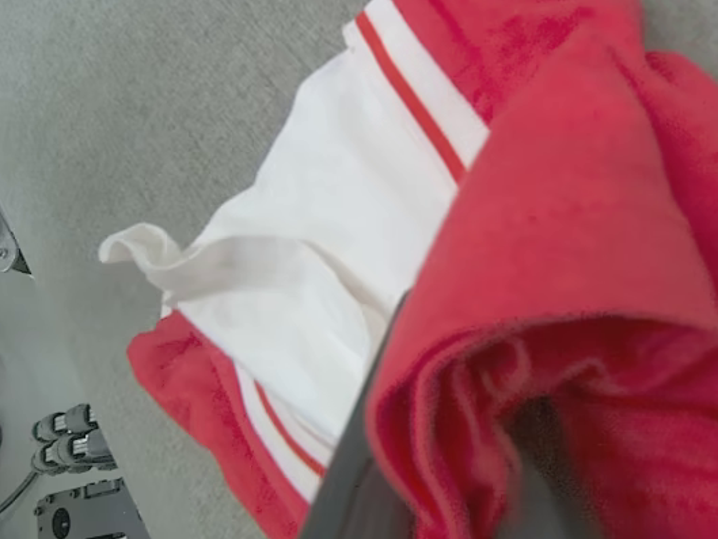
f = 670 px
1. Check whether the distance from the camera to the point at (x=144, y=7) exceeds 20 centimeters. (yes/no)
yes
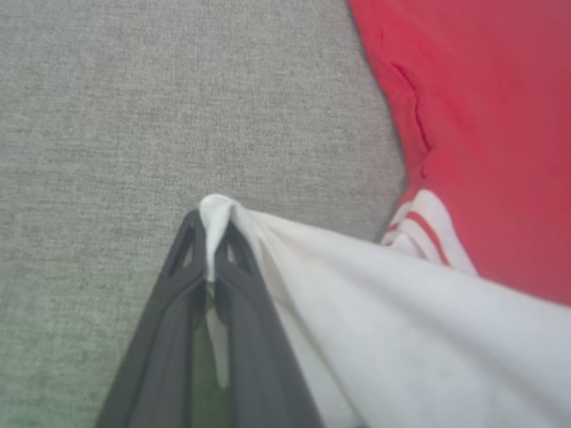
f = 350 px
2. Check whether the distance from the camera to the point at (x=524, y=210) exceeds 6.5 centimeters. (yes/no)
yes
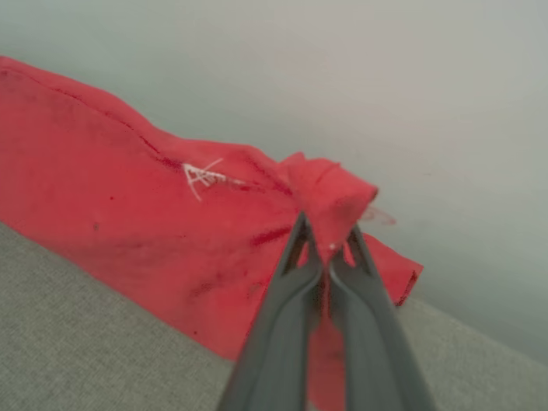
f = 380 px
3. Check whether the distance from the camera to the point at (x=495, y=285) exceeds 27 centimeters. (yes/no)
yes
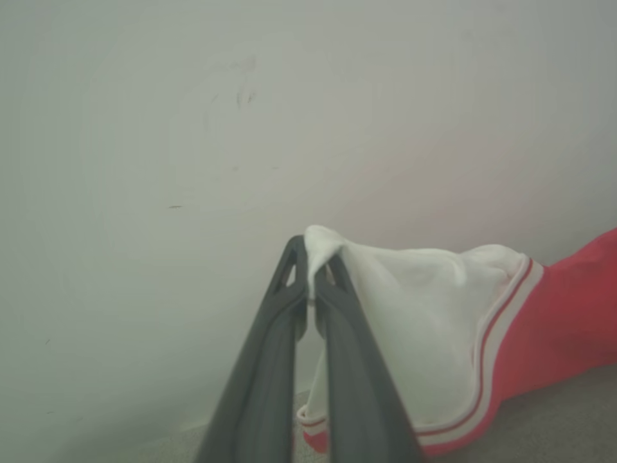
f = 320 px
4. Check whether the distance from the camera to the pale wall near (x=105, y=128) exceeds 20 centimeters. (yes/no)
yes
